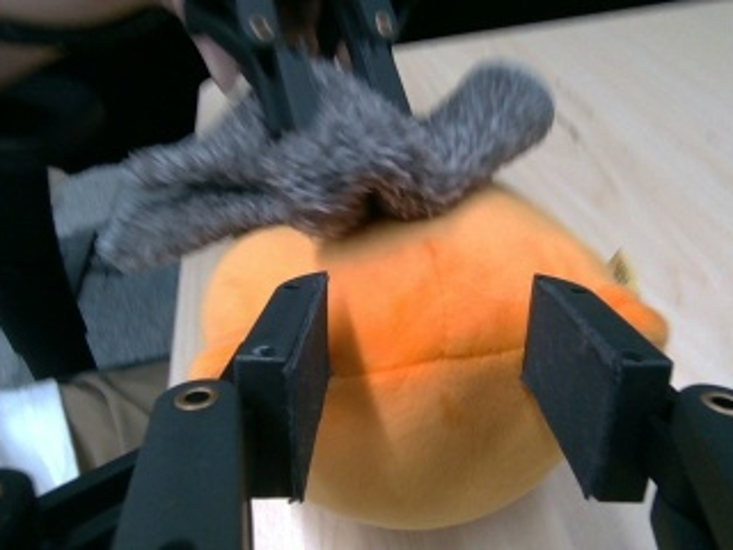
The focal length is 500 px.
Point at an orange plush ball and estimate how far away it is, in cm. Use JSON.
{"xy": [436, 443], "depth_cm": 10.3}
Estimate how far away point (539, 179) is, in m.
0.308
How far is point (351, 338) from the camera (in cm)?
10.6
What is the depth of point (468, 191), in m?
0.142
